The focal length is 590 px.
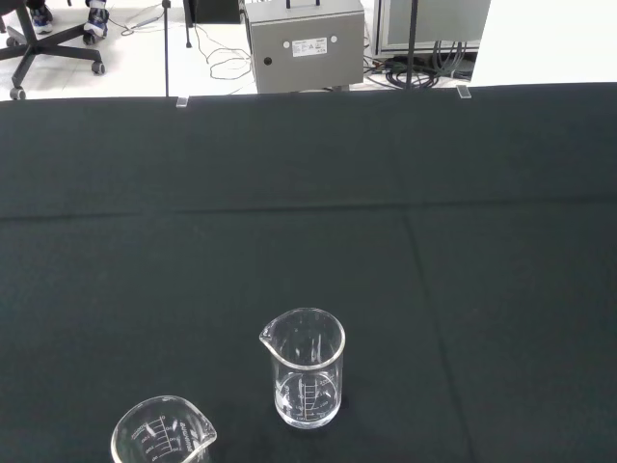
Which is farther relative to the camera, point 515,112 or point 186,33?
point 186,33

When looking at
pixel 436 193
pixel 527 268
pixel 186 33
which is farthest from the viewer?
pixel 186 33

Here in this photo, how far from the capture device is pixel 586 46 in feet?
4.575

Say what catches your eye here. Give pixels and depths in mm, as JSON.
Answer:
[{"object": "grey metal box", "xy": [306, 43], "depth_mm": 2116}]

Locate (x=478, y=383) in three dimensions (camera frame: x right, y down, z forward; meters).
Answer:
(0.166, 0.150, 0.587)

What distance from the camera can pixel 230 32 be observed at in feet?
9.513

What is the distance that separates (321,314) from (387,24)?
1.944 metres

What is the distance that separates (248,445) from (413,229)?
1.176 feet

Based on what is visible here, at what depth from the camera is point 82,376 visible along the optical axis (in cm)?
59.8

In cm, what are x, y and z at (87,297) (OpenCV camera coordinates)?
(-25.7, 7.5, 68.1)

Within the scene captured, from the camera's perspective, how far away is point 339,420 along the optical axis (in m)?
0.557

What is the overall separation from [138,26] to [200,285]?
2616mm

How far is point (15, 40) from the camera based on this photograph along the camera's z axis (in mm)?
2613

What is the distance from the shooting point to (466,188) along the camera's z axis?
83.4 centimetres

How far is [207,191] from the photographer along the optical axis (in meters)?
0.834

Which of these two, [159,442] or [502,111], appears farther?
[502,111]

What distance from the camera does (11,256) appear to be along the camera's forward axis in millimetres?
735

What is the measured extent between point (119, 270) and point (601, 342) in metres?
0.548
